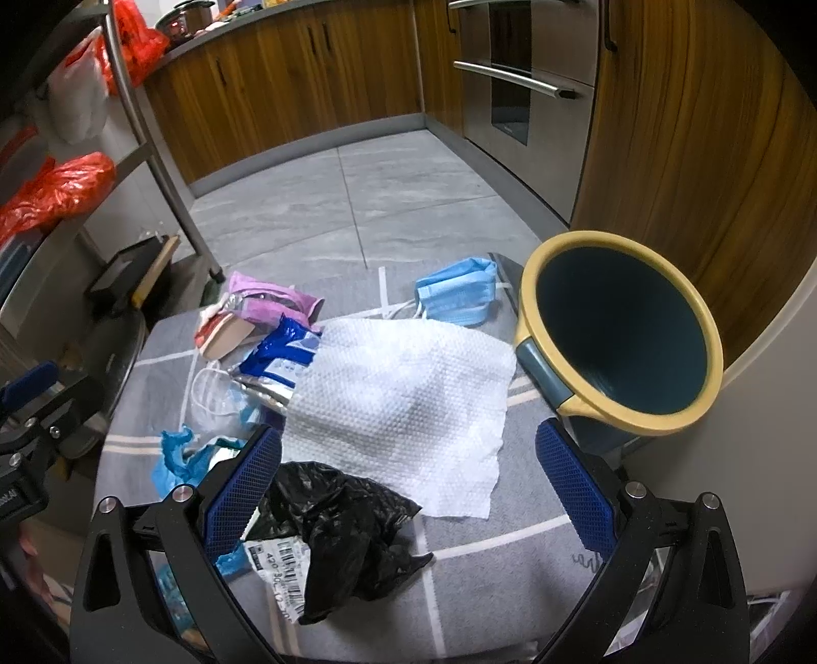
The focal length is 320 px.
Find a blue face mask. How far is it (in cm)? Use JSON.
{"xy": [458, 293], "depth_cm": 29.8}
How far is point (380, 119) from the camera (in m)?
1.204
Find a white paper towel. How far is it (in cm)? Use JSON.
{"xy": [404, 404], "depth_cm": 22.9}
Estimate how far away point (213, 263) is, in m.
0.718
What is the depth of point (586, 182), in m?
0.469
